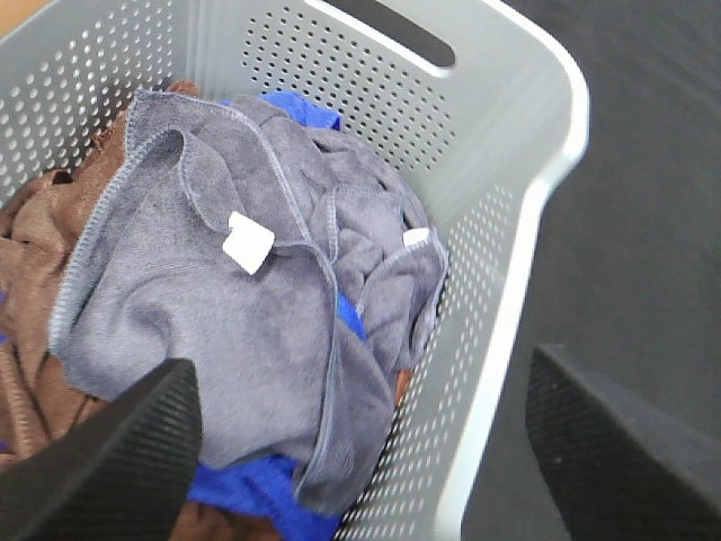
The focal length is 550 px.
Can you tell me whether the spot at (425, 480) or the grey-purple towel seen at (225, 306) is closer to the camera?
The spot at (425, 480).
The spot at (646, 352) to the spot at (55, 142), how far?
Approx. 48.8cm.
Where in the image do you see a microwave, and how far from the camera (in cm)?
I can't find the microwave in this picture.
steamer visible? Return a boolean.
False
